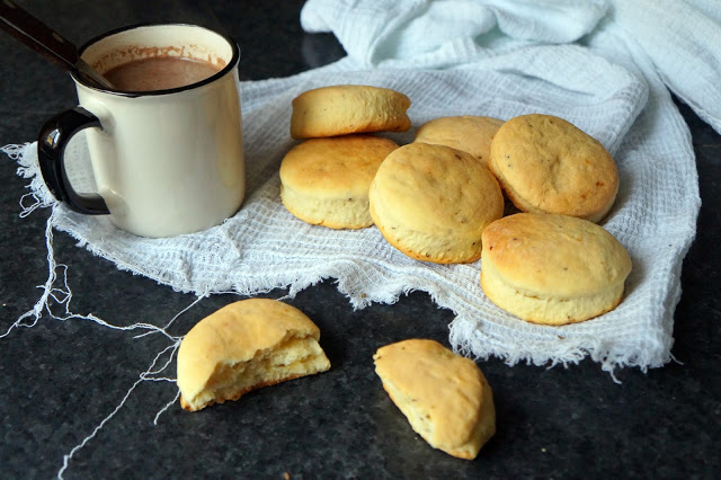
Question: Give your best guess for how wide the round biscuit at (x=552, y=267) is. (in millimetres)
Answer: I'd estimate 65 millimetres.

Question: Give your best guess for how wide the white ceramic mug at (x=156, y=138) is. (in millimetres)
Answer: I'd estimate 90 millimetres.

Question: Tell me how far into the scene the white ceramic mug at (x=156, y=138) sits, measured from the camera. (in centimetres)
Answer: It's roughly 54.9 centimetres from the lens.

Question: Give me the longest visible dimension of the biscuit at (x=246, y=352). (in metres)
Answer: Approximately 0.062 metres.

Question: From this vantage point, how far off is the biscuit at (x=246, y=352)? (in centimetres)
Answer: Looks like 49.7 centimetres.

